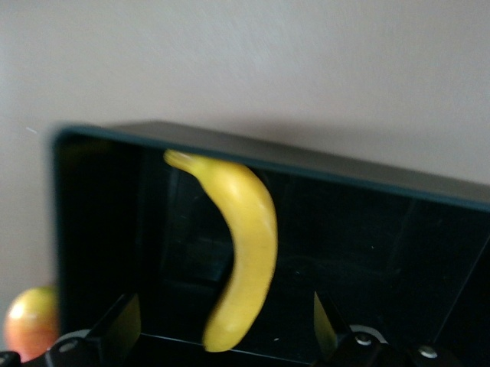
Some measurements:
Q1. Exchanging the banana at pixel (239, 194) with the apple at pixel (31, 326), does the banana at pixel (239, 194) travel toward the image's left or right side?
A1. left

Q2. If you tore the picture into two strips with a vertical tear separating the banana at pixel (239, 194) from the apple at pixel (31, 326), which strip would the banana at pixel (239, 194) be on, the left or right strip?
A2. right

